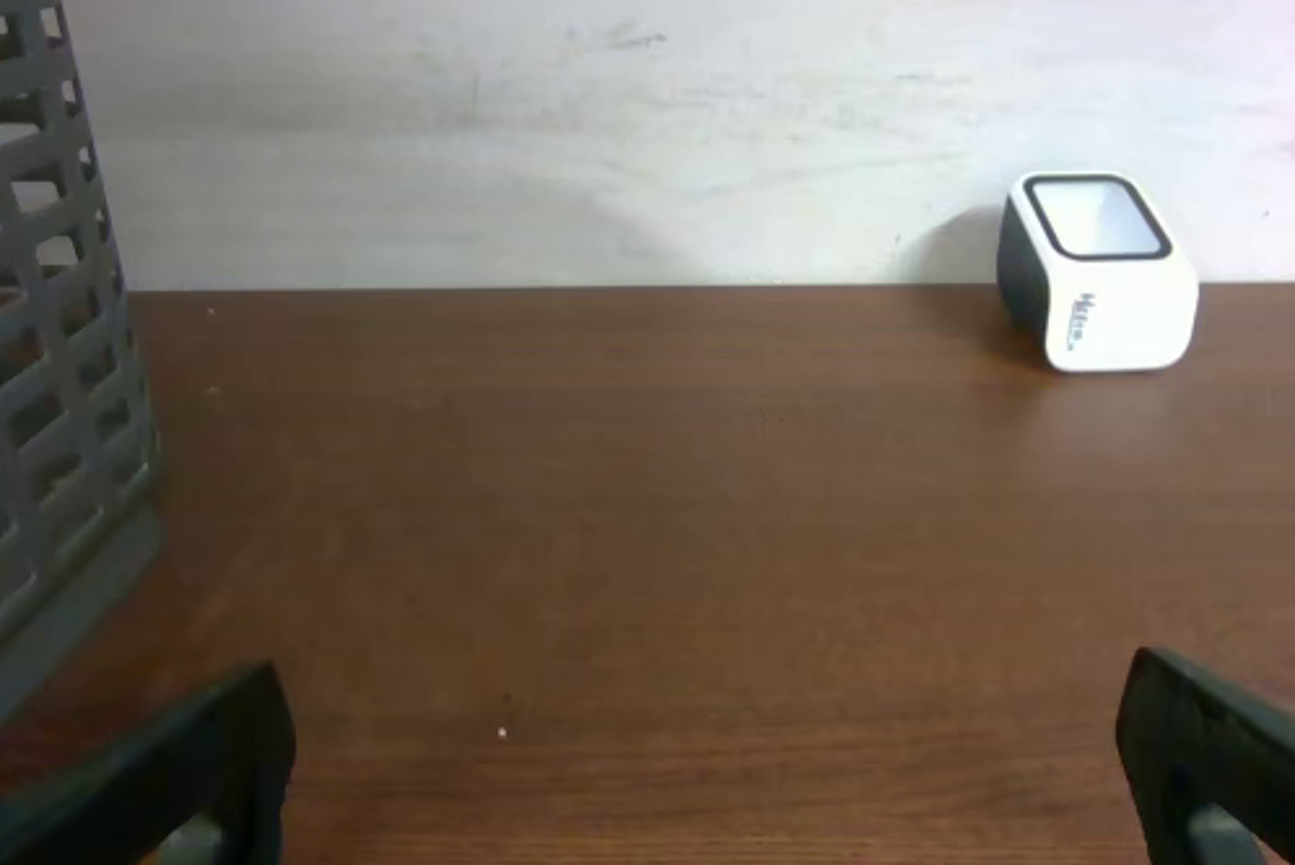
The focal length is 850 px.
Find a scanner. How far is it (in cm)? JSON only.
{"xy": [1099, 276], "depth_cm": 48.6}
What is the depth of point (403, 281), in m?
0.634
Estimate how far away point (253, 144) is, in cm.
58.3
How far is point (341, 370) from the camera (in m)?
0.518
